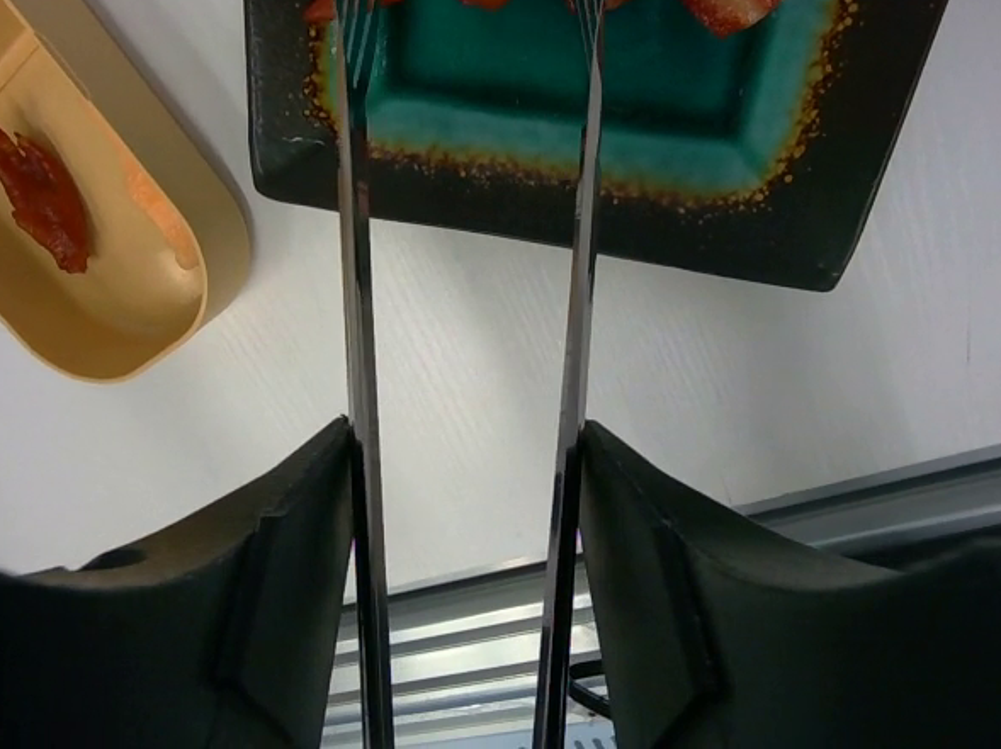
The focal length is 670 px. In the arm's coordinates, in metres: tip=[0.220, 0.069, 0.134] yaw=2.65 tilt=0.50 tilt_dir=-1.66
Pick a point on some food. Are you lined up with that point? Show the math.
Food: at (48, 206)
Spot straight below the gripper: (535, 272)
Error right in the picture ≈ -0.196 m
Error up in the picture ≈ 0.025 m
Picture right, in the arm's axes = (cos(yaw), sin(yaw)) = (cos(2.65), sin(2.65)) = (-0.882, 0.472)
Picture up, in the arm's axes = (-sin(yaw), cos(yaw)) = (-0.472, -0.882)
Move = error right · picture right + error up · picture up = -0.196 · (-0.882, 0.472) + 0.025 · (-0.472, -0.882) = (0.161, -0.115) m
Goal = tip + move = (0.220, 0.069) + (0.161, -0.115) = (0.381, -0.046) m
Distance to move = √(0.161² + (-0.115)²) = 0.198 m
Lined up (within 0.02 m)? 0.198 ≥ 0.02, so no
